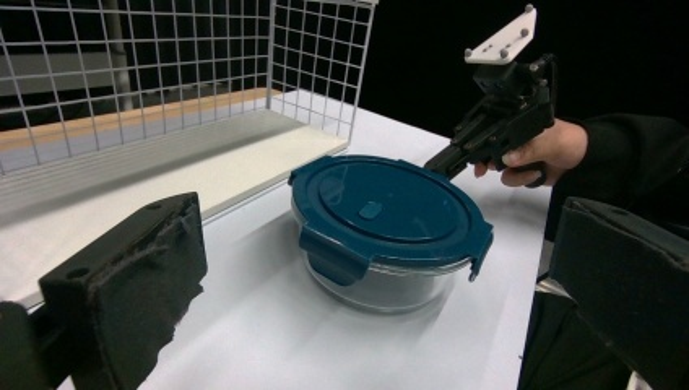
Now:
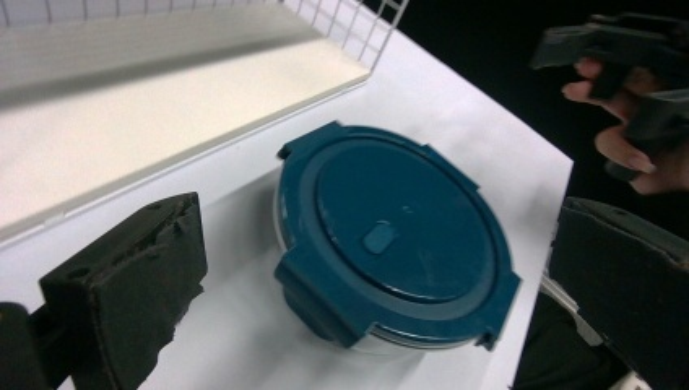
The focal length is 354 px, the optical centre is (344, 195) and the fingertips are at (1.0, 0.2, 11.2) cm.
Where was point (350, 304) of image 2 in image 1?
[355, 246]
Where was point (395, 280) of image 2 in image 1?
[388, 231]
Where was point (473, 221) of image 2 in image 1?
[445, 196]
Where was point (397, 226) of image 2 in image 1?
[382, 203]
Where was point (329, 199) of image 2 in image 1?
[329, 195]
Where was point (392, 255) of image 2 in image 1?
[382, 219]
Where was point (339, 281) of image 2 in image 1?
[343, 236]
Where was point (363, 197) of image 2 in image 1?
[353, 192]
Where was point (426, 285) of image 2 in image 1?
[414, 232]
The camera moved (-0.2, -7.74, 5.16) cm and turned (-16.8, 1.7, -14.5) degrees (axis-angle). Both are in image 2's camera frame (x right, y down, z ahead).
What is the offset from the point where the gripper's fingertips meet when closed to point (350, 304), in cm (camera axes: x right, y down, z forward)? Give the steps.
Same point in image 1: (355, 246)
Lens distortion: small
Corrected for the turn = (355, 246) rotated by (16.8, -1.7, 14.5) degrees = (345, 142)
Disparity in y = 142 - 304 = -162 px
Pixels from centre = 142 - 195 = -53 px
Depth = (focal length · move down - pixels from centre · move ahead) / disparity = (354 · (-7.74) - (-53) · 5.16) / (-162) = (-2739.96 - (-273.48)) / (-162) = -2466.48 / (-162) = 15.2 cm
Right of the camera = (x - centre x) · depth / focal length = (350 - 344) · 15.2 / 354 = 0.3 cm
Down from the camera = (y - centre y) · depth / focal length = (304 - 195) · 15.2 / 354 = 4.7 cm
From the fingertips = (right, down, depth) - fingertips = (0.3, 4.7, 15.2) - (1.0, 0.2, 11.2) = (-0.7, 4.5, 4.0) cm
Would closing now pinch that exact spot? no
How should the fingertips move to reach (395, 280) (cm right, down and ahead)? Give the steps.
Same point in image 1: (388, 231)
Lens distortion: small
Corrected for the turn = (388, 231) rotated by (16.8, -1.7, 14.5) degrees = (381, 136)
Disparity in y = 136 - 280 = -144 px
Pixels from centre = 136 - 195 = -59 px
Depth = (focal length · move down - pixels from centre · move ahead) / disparity = (354 · (-7.74) - (-59) · 5.16) / (-144) = (-2739.96 - (-304.44)) / (-144) = -2435.52 / (-144) = 16.9 cm
Right of the camera = (x - centre x) · depth / focal length = (395 - 344) · 16.9 / 354 = 2.4 cm
Down from the camera = (y - centre y) · depth / focal length = (280 - 195) · 16.9 / 354 = 4.1 cm
From the fingertips = (right, down, depth) - fingertips = (2.4, 4.1, 16.9) - (1.0, 0.2, 11.2) = (1.4, 3.9, 5.7) cm
Would closing now pinch that exact spot? no
